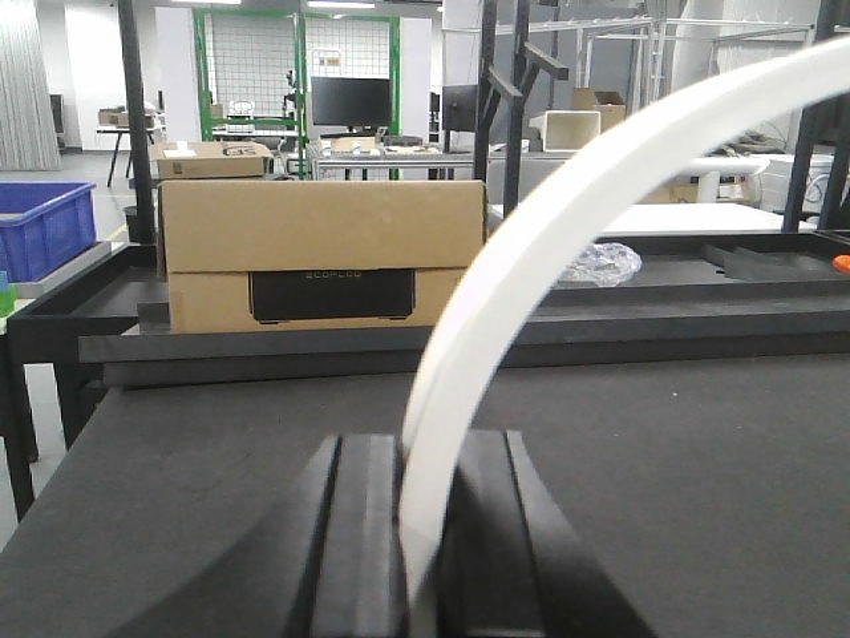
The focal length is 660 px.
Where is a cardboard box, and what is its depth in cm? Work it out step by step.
Position in the image: (320, 254)
Edge pixels: (323, 181), (323, 327)
Size in pixels = 327 - 181 = 146 px
True size ≈ 21.0 cm
Depth = focal length · true size / size in pixels = 660 · 21.0 / 146 = 94.9 cm
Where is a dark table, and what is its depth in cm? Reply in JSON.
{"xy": [691, 465], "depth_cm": 76.5}
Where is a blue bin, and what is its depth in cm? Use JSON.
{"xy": [40, 226], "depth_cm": 142.2}
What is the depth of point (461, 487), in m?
0.092
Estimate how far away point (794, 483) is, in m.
0.733
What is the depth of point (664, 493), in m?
0.712
